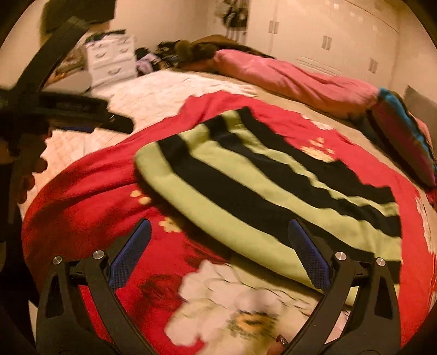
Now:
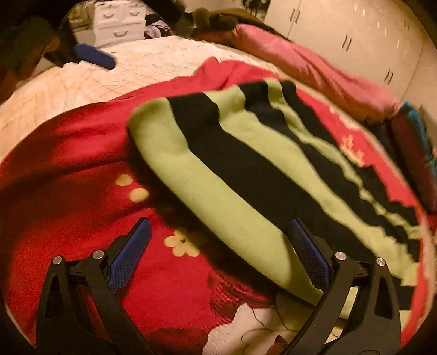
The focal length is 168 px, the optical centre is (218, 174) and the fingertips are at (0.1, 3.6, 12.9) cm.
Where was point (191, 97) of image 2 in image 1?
[171, 138]
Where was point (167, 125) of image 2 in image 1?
[157, 158]
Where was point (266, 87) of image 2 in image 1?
[223, 119]
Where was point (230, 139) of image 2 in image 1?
[198, 162]
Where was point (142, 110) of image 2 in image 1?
[140, 152]
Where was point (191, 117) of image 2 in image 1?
[172, 151]
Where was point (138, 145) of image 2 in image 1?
[141, 172]
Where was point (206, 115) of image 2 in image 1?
[181, 149]
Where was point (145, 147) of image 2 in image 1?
[145, 173]
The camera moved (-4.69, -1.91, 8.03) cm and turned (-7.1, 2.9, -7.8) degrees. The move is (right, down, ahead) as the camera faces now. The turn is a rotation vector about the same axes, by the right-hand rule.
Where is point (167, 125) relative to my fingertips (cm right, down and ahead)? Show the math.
In image 1: (157, 158)
Lens distortion: too large to triangulate
Depth by eye ~ 12.9 cm
Right of the camera ~ -4.1 cm
Down from the camera ~ -4.0 cm
From the fingertips = (right, down, depth) - fingertips = (-4.1, -4.0, 12.9) - (0.1, 3.6, 12.9) = (-4.2, -7.6, 0.0) cm
Between the fingers? no
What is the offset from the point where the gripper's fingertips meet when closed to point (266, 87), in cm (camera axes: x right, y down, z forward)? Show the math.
In image 1: (223, 119)
Lens distortion: too large to triangulate
Depth by eye ~ 18.1 cm
Right of the camera ~ 6.0 cm
Down from the camera ~ -10.7 cm
From the fingertips = (right, down, depth) - fingertips = (6.0, -10.7, 18.1) - (0.1, 3.6, 12.9) = (5.9, -14.3, 5.2) cm
Between the fingers? no
